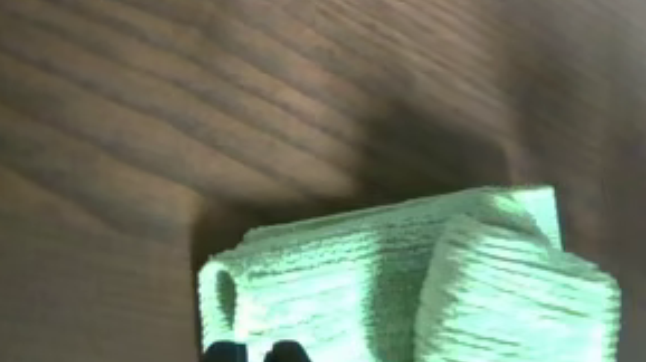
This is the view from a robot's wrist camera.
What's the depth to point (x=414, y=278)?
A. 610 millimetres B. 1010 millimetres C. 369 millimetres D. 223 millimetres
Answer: D
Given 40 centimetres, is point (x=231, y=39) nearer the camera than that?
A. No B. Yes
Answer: B
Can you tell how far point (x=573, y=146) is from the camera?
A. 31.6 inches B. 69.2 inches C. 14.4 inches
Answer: C
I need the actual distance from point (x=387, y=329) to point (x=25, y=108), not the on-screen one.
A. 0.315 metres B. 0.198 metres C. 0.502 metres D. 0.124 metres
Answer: D
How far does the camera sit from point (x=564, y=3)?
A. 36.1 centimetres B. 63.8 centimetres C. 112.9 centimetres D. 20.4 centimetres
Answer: A
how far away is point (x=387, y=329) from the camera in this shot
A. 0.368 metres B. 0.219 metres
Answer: B
